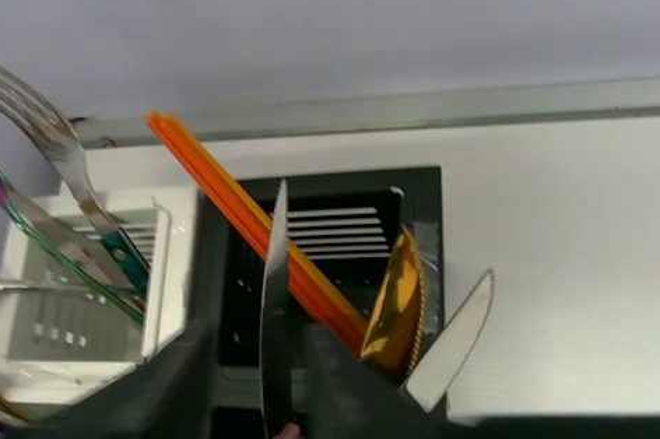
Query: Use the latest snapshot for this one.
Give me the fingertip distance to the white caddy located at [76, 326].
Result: It's 17.8 cm.
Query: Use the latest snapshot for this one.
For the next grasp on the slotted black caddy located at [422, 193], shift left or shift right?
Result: I'd say right.
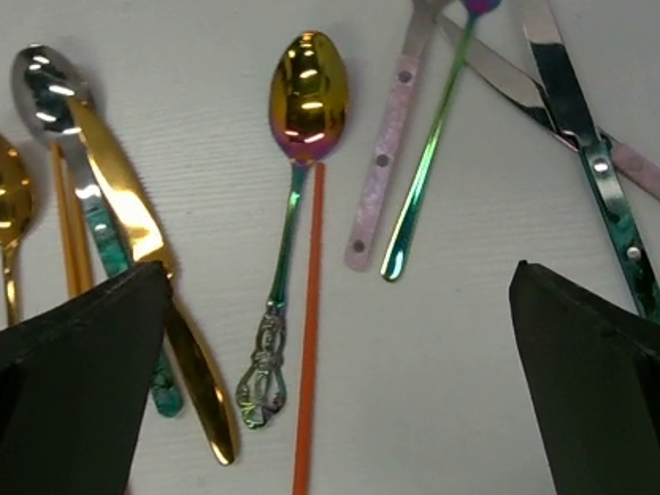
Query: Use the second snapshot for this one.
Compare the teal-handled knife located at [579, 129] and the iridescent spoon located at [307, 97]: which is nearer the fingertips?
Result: The iridescent spoon is closer.
